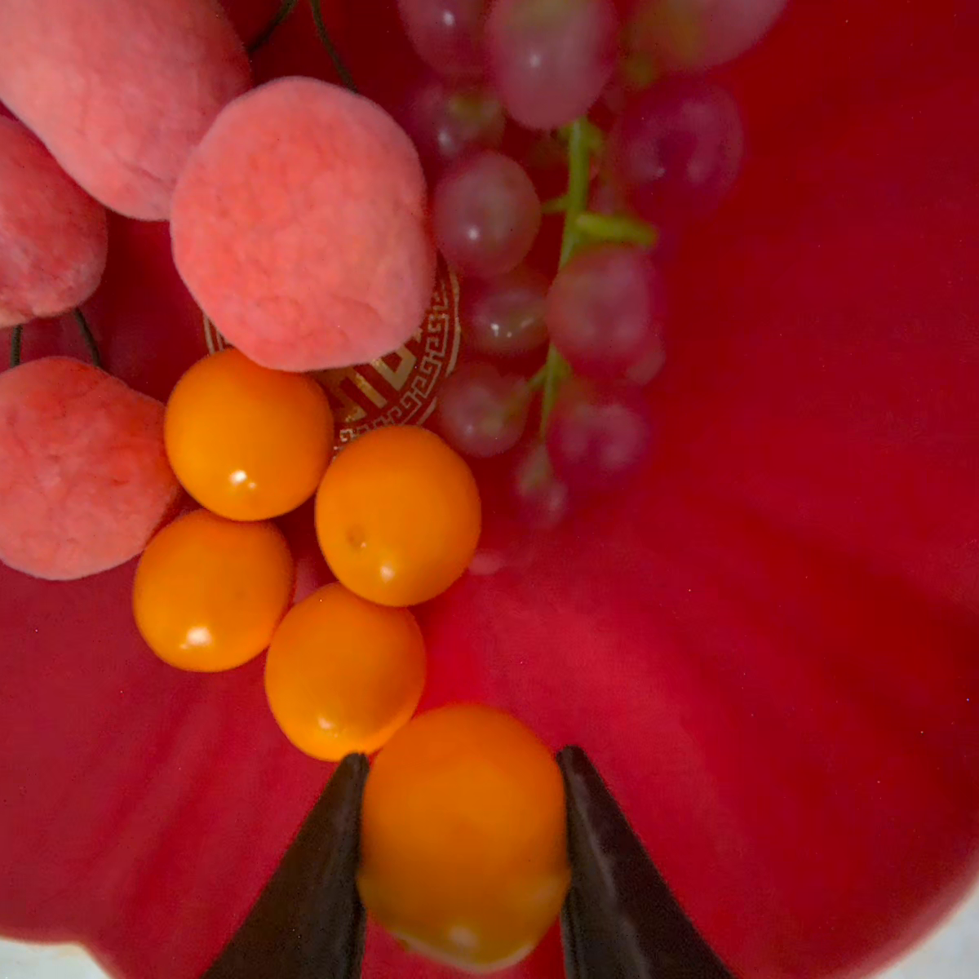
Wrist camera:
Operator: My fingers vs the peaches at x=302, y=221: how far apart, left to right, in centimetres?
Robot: 2.2 centimetres to the left
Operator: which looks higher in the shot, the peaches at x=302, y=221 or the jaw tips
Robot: the peaches at x=302, y=221
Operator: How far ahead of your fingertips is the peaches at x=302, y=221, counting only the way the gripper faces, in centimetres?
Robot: 2.3 centimetres
